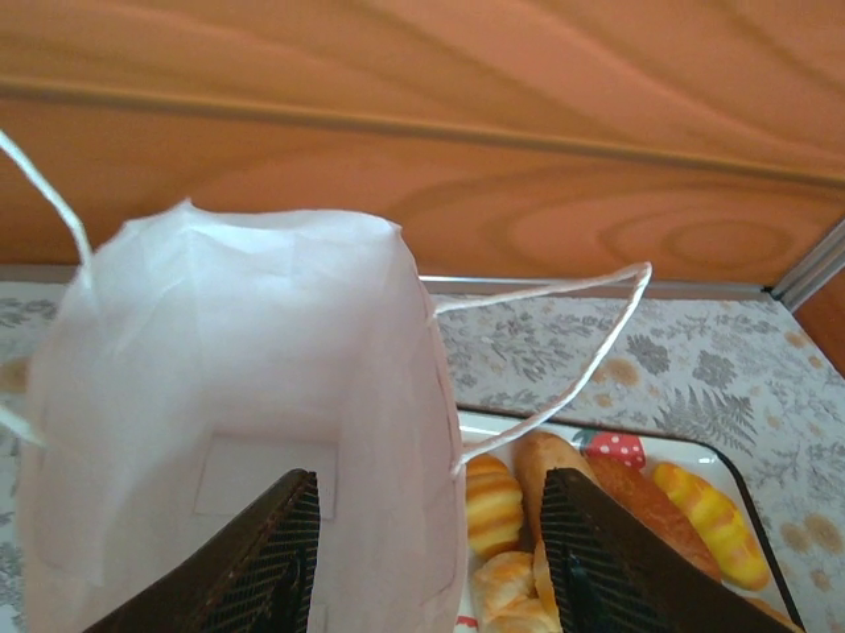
Q: Tell me the gap between the fingertips and the bag seen at (x=238, y=396). Measure in centimeters. Format: JSON
A: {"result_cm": 34.7}
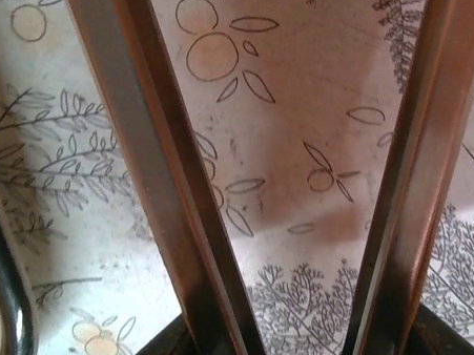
Q: Tell me the gap between the fingertips and the tray seen at (x=3, y=294). Measure in centimeters. Format: JSON
A: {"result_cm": 7.2}
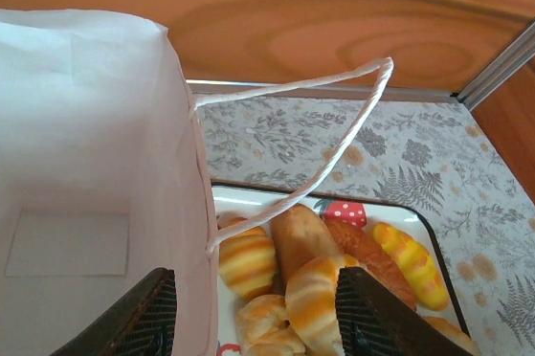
Q: Tell me the gap between the fingertips and the yellow roll. Measure in centimeters. Format: JSON
A: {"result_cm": 42.7}
